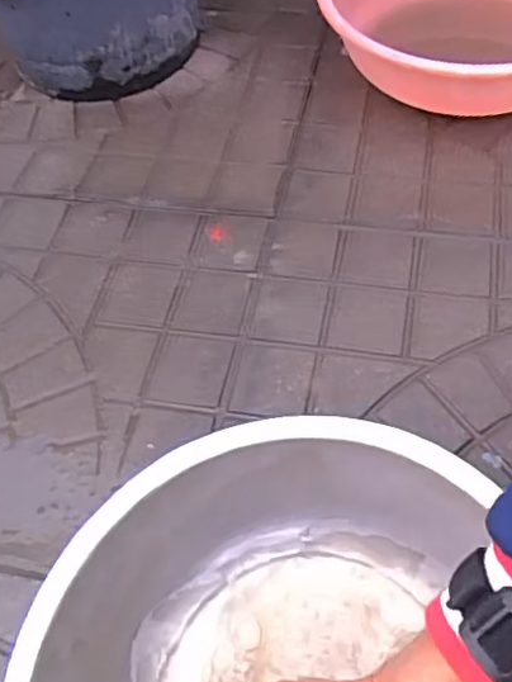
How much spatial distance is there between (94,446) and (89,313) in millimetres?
152

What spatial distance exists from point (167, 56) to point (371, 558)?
2.196 ft

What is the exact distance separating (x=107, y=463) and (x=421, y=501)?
0.904 feet

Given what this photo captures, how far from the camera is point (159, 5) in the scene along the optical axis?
0.851m

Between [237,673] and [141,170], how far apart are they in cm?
55.0

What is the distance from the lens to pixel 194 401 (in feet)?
2.179

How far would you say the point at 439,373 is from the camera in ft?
2.124

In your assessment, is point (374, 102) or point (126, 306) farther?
point (374, 102)

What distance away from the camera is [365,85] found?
853mm

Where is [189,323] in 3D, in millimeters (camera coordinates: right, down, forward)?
(-65, -18, 710)

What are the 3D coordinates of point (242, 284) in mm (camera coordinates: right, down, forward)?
(-13, -59, 728)

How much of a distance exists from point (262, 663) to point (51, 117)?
70.4cm

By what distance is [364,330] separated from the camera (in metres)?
0.682

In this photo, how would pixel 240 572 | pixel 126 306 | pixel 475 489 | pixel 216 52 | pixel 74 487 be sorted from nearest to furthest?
pixel 475 489, pixel 240 572, pixel 74 487, pixel 126 306, pixel 216 52

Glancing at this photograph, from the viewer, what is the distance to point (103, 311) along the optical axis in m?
0.736

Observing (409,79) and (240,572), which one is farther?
(409,79)

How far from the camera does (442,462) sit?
1.654 ft

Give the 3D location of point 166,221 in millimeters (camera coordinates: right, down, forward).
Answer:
(-99, -135, 793)

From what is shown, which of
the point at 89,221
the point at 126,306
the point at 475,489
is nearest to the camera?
the point at 475,489

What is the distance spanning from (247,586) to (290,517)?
0.191 feet

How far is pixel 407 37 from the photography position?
0.974 metres

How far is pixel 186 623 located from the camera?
1.784ft

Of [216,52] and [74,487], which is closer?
[74,487]
